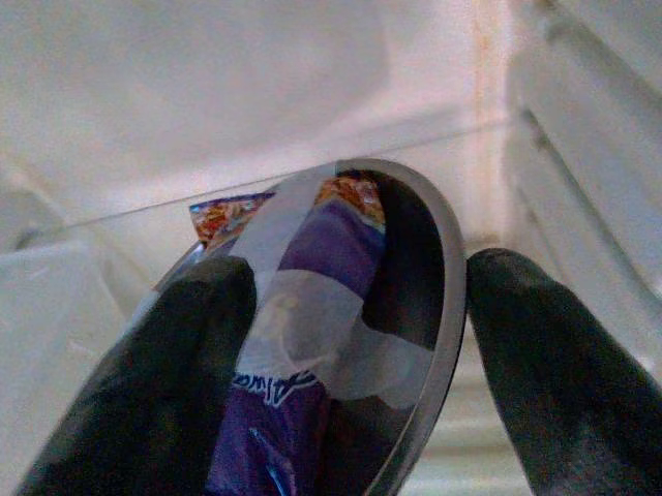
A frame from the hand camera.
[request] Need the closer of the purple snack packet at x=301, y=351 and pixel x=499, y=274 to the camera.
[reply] pixel x=499, y=274
